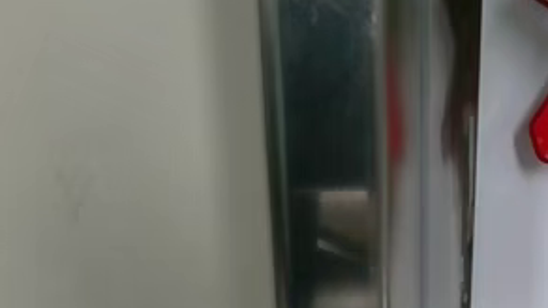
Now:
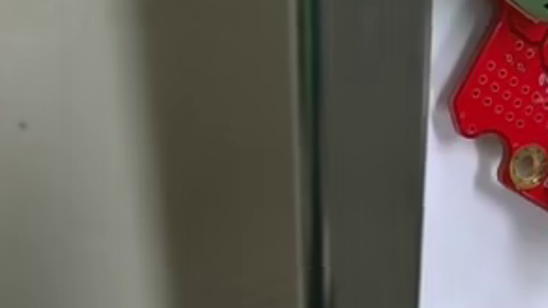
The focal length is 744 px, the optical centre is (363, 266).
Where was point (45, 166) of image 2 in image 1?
out of view
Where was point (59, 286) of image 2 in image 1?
out of view
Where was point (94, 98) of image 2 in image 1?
out of view
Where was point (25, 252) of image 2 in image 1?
out of view
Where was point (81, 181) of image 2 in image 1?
out of view
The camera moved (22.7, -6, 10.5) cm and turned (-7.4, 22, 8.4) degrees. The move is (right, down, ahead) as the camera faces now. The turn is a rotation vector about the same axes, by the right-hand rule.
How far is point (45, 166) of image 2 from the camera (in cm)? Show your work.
Same point in image 1: out of view, so can't triangulate
Depth by eye ≈ 8.7 cm
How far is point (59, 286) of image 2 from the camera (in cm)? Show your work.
Same point in image 1: out of view, so can't triangulate
Depth by eye ≈ 9.3 cm
